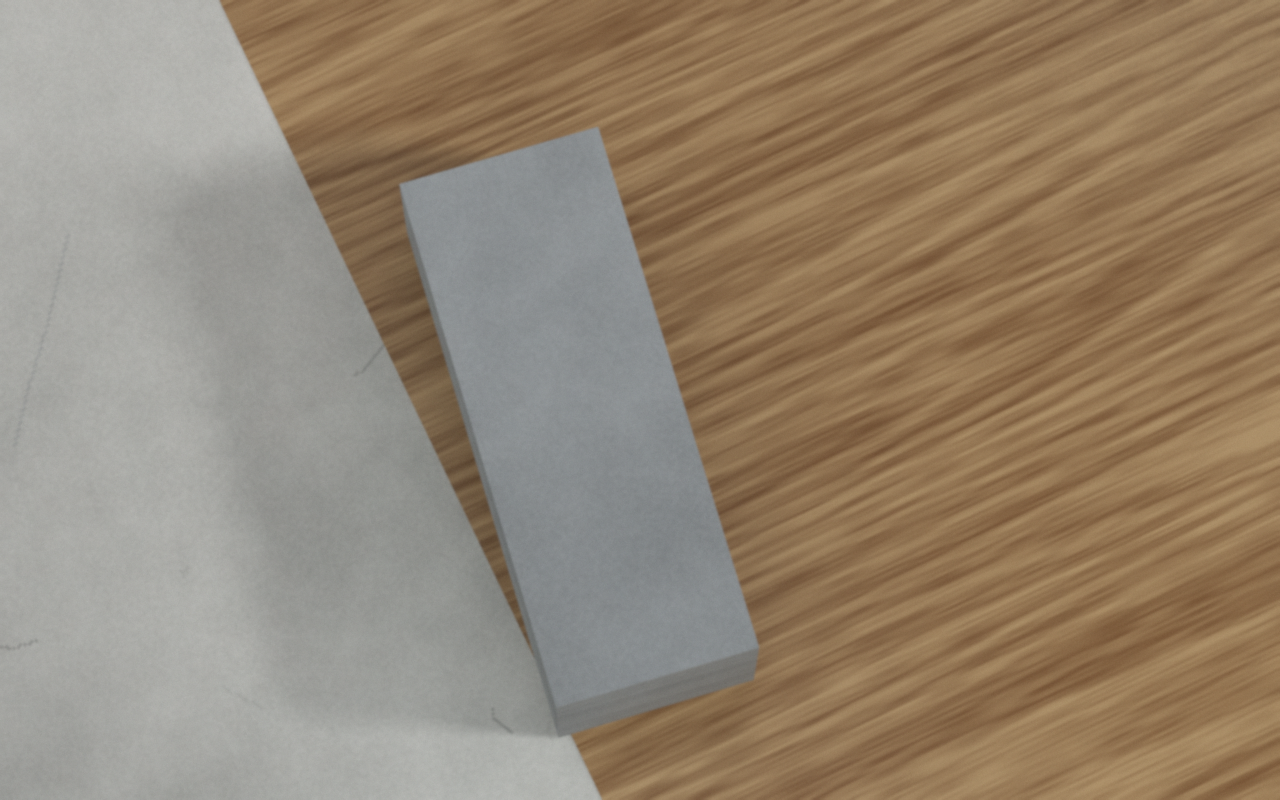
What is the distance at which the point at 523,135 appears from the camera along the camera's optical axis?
986mm

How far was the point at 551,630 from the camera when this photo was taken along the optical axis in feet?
3.045

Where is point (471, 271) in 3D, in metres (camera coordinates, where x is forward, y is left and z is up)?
(0.942, 0.031, 0.024)

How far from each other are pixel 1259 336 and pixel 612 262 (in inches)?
5.11

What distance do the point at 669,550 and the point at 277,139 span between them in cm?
12.2

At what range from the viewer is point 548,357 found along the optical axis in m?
0.939

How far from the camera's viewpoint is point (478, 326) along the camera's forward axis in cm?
94.0

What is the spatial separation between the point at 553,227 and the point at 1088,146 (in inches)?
4.43

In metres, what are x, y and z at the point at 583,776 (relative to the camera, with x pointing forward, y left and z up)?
(0.960, 0.011, -0.071)

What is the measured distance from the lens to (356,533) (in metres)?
0.970

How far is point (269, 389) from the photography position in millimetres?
976

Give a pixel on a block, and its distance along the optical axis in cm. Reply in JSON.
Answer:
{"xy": [579, 432], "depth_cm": 93.6}

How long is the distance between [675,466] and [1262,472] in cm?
11.9

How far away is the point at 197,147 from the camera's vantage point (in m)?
0.986

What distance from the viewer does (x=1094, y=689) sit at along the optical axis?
0.964 m
